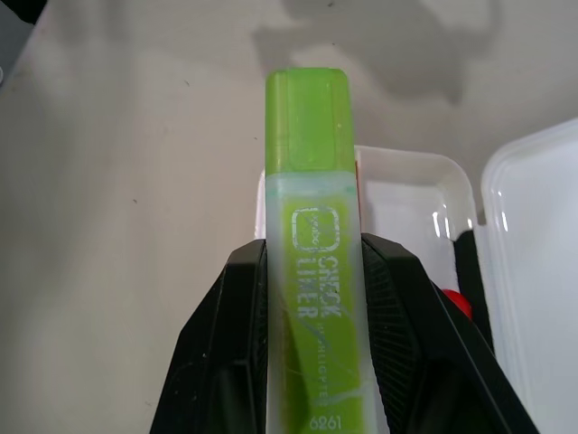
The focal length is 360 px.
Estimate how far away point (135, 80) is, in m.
0.176
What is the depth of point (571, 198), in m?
0.140
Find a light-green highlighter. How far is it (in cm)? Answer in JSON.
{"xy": [321, 380], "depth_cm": 7.9}
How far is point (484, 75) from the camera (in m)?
0.203
